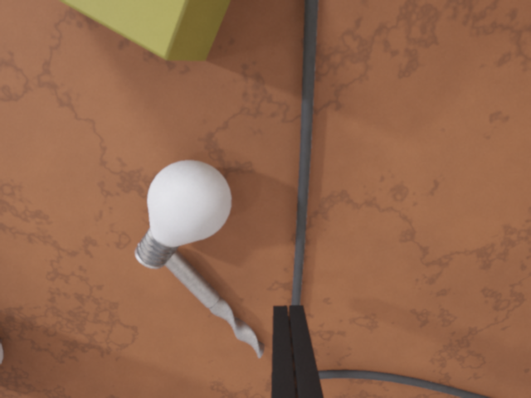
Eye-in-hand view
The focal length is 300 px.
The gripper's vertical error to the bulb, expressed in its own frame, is 0.06 m up.
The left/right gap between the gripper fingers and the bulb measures 0.04 m to the left.
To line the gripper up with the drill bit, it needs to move 0.04 m to the left.
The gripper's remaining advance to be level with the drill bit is 0.02 m.
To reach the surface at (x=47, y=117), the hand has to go left.
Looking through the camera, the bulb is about 0.12 m away.
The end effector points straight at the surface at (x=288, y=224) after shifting 0.00 m to the right and 0.04 m up.
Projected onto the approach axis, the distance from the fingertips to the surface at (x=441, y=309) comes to 0.03 m.
